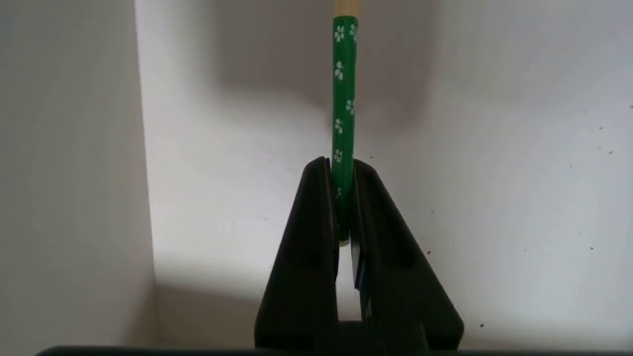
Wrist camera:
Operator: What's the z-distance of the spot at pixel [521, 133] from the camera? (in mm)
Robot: 162 mm
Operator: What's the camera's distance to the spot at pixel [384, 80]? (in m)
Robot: 0.155 m
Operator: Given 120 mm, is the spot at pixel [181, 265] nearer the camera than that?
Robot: nope
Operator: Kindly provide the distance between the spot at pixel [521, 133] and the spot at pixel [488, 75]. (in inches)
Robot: 1.4 in
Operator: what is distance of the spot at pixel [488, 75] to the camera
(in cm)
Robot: 15.1 cm
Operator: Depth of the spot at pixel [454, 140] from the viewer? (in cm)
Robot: 16.6 cm
